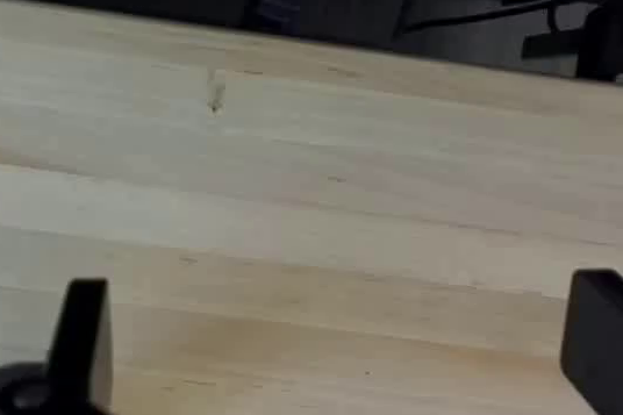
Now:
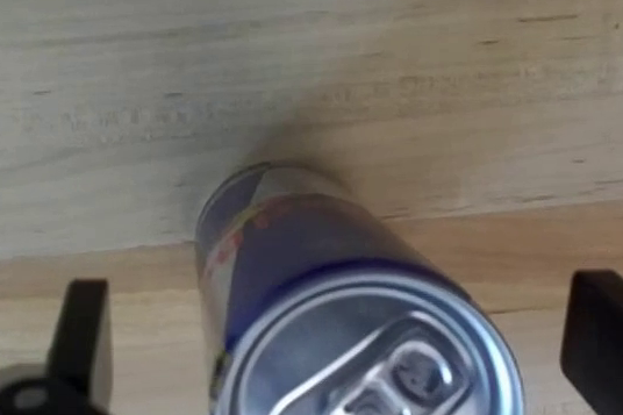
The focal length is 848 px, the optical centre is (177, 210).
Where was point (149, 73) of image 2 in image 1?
out of view
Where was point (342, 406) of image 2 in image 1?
out of view
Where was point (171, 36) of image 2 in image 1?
[3, 347]
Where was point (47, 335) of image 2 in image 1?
out of view
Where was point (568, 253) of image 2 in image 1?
out of view
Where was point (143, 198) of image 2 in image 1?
out of view
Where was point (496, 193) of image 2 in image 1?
out of view
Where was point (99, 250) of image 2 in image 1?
out of view
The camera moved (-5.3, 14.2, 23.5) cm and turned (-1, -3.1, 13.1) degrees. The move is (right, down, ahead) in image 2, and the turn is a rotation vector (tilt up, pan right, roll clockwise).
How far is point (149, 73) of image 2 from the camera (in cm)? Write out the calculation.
In image 1: out of view, so can't triangulate
Depth ≈ 26.3 cm
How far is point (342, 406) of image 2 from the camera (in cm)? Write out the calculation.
In image 1: out of view, so can't triangulate
Depth ≈ 14.2 cm
